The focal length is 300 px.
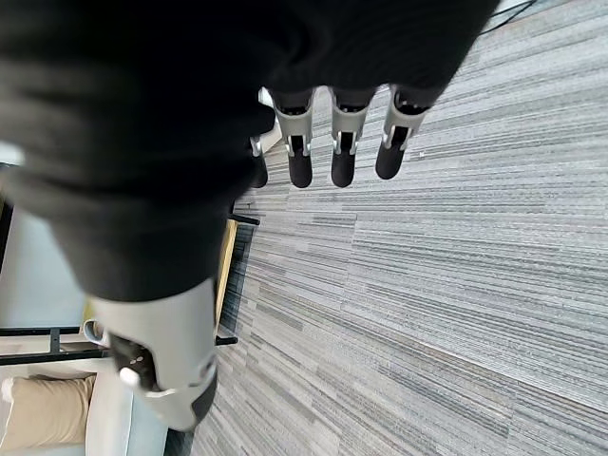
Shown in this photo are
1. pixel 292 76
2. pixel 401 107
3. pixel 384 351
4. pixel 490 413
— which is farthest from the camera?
pixel 384 351

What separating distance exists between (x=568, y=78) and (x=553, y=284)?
36.8cm

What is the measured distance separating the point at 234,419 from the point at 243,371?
190mm

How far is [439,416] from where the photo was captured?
1.968 ft

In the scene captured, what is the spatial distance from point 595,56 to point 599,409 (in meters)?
0.57

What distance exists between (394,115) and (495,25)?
2.499ft

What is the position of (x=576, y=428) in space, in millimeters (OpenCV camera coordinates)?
(432, 283, 441)

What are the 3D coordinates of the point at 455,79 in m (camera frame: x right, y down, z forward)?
(0.376, -0.375, 0.683)

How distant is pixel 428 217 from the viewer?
2.249 ft

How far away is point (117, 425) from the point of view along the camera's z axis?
115.0cm

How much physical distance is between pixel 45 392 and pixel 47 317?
0.56 meters

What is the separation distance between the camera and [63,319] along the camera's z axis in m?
1.06

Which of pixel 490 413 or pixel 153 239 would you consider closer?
pixel 153 239

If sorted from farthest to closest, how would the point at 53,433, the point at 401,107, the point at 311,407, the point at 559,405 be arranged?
the point at 53,433, the point at 311,407, the point at 559,405, the point at 401,107

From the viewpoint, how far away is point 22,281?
98.1 cm

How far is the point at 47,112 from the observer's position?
0.04 meters

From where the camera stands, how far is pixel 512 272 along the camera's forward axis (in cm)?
54.5

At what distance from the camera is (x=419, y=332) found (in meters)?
0.66

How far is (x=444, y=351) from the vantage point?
0.61 metres

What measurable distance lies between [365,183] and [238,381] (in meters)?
0.89

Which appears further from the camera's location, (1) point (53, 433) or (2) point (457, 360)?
(1) point (53, 433)

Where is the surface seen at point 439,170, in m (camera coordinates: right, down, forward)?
(0.338, -0.166, 0.682)

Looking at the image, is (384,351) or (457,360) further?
(384,351)
